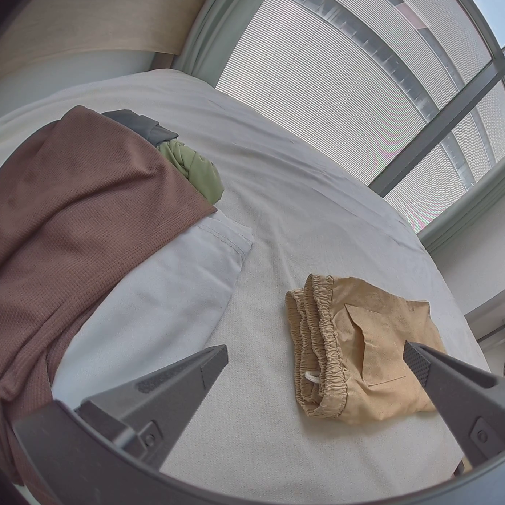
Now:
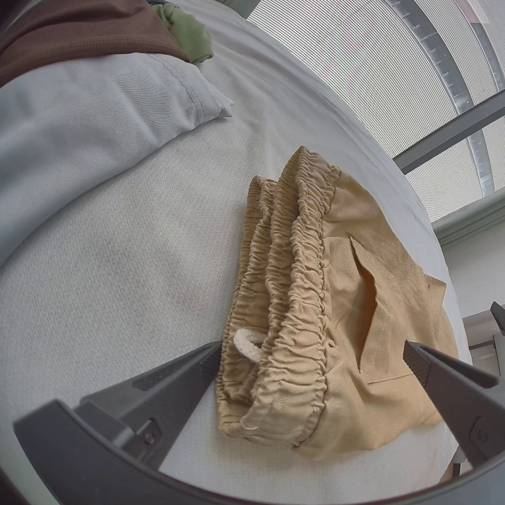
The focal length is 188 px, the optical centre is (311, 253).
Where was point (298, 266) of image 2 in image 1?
[326, 343]
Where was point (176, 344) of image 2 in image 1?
[279, 386]
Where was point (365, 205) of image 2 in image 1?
[350, 285]
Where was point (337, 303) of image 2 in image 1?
[344, 348]
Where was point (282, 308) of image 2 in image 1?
[324, 360]
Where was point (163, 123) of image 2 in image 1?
[231, 276]
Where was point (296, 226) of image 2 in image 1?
[320, 324]
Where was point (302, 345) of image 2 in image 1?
[334, 372]
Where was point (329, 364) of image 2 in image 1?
[346, 378]
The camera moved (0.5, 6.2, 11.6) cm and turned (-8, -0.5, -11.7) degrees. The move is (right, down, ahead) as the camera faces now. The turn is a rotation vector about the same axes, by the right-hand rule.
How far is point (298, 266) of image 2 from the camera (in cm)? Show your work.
Match in image 1: (326, 343)
Lens distortion: too large to triangulate
Estimated depth ~ 7.9 cm
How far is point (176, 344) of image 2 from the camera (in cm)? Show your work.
Match in image 1: (279, 386)
Lens distortion: too large to triangulate
Estimated depth ~ 6.9 cm
